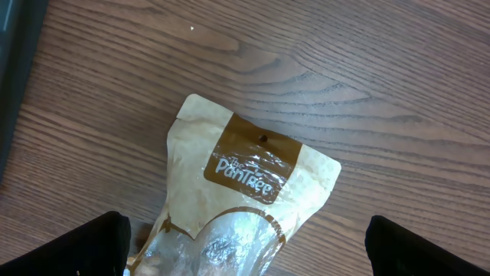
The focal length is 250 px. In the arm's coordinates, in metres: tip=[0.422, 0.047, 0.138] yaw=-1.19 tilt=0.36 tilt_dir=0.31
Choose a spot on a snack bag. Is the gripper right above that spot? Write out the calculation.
Snack bag: pixel (245, 192)
Where the gripper would land: (241, 164)
Offset right in the picture: about 0.004 m
Offset up in the picture: about -0.025 m
Picture right, in the arm's axes = (cos(yaw), sin(yaw)) = (cos(-1.19), sin(-1.19)) = (0.372, -0.928)
Picture up, in the arm's axes = (-sin(yaw), cos(yaw)) = (0.928, 0.372)
Move = offset right * picture right + offset up * picture up = 0.004 * (0.372, -0.928) + (-0.025) * (0.928, 0.372) = (-0.022, -0.013) m
New position = tip + move = (0.422, 0.047) + (-0.022, -0.013) = (0.400, 0.034) m
Length of the move = sqrt((-0.022)^2 + (-0.013)^2) = 0.026 m
Lined up (within 0.02 m)? 0.026 >= 0.02, so no
